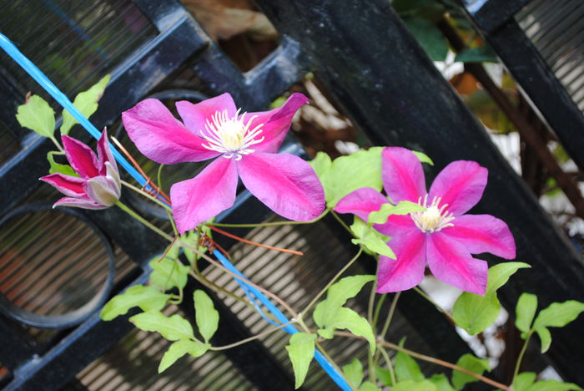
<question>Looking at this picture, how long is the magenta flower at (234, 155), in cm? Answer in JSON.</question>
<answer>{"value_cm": 11.6}</answer>
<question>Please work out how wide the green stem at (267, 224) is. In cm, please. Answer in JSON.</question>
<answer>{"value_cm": 0.2}</answer>
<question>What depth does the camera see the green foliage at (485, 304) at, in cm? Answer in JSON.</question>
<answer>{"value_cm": 59.6}</answer>
